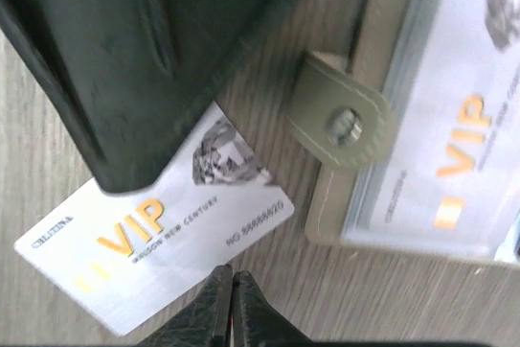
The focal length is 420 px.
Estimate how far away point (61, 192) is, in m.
0.137
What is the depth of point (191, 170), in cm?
13.9
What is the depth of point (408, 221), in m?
0.144
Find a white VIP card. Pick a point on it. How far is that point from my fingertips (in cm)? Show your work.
Where the fingertips would meet: pixel (230, 279), depth ≈ 14.9 cm
White VIP card: pixel (126, 247), depth ≈ 14.8 cm
Forward = object depth - fingertip depth = 14.8 - 14.9 = -0.1 cm
Right of the fingertips ≈ -3.7 cm
Down from the fingertips ≈ -1.1 cm
Straight-line distance = √(forward² + right² + down²) = √((-0.1)² + (-3.7)² + (-1.1)²) = 3.9 cm
